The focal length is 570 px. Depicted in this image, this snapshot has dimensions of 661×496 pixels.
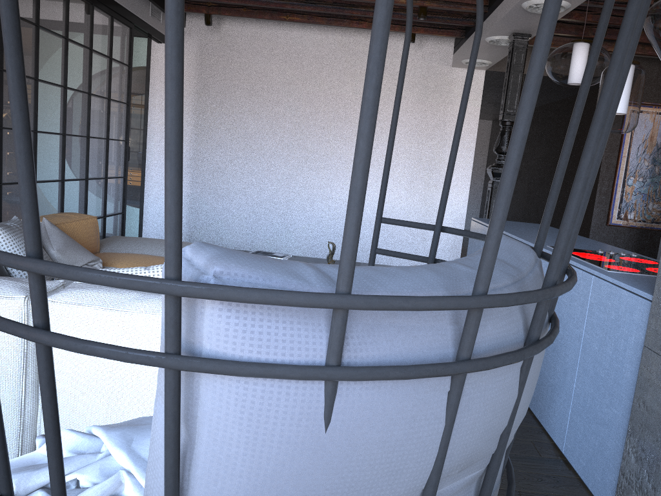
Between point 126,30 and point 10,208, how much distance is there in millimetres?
2527

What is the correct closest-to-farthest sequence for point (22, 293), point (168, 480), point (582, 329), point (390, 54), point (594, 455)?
point (168, 480) → point (22, 293) → point (594, 455) → point (582, 329) → point (390, 54)

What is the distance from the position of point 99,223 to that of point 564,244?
18.2 ft

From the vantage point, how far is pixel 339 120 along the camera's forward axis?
6.83 m

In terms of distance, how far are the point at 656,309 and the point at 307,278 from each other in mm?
1802

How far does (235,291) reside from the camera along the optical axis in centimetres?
39

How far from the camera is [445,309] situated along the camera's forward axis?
0.43 meters

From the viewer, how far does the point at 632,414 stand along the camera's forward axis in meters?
1.96

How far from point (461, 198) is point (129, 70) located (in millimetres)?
3977

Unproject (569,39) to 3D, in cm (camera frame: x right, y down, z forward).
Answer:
(250, -221, 598)

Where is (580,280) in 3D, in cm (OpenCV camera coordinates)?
(110, 13, 253)

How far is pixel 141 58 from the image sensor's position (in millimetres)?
6832

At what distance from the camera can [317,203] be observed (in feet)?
22.9

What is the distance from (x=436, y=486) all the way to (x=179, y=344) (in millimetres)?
262

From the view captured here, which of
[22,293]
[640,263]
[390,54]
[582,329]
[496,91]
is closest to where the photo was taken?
[22,293]

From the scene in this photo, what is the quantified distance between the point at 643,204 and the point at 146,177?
5992 mm

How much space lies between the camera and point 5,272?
9.11 feet

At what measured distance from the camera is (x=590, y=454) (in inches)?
89.1

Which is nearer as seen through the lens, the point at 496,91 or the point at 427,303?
the point at 427,303

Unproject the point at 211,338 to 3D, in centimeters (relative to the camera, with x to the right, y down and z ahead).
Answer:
(-9, 6, 42)

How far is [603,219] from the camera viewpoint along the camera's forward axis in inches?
272

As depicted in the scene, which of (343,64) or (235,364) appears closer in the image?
(235,364)

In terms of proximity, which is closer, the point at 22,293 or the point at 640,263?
the point at 22,293
